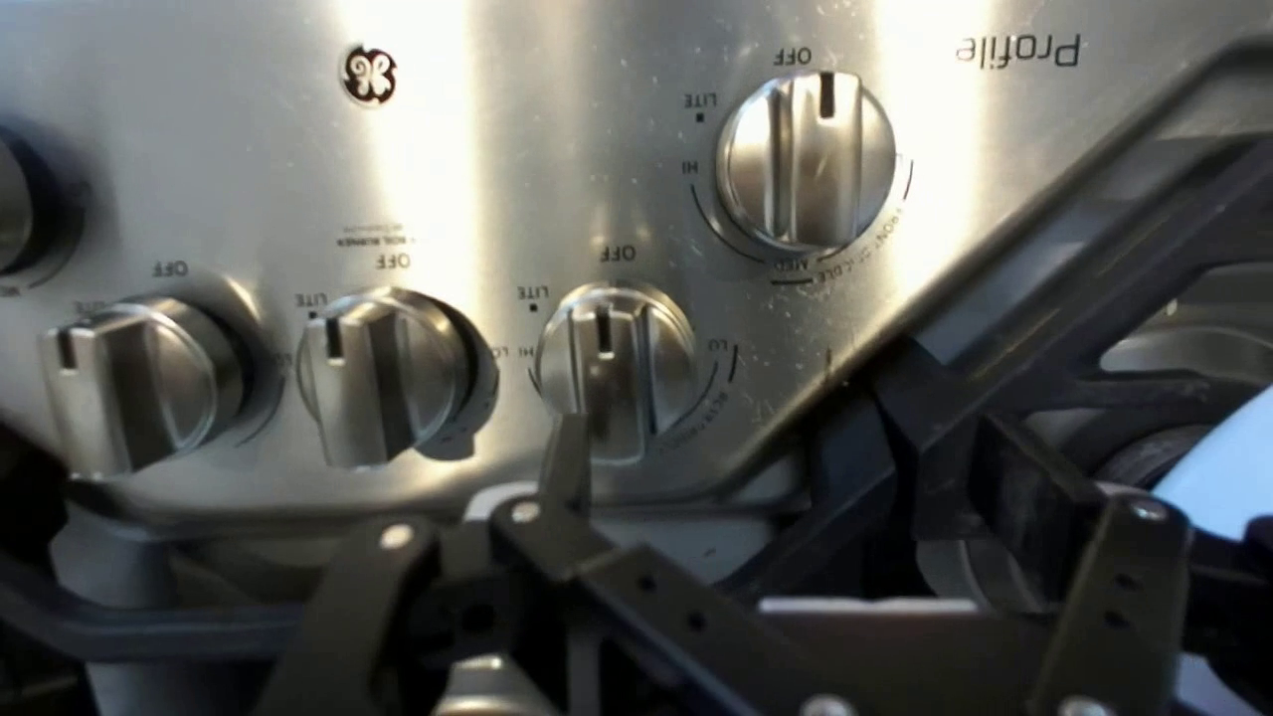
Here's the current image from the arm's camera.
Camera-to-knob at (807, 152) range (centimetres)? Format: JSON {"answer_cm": 15.9}
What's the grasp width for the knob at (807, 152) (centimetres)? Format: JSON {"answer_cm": 4.2}
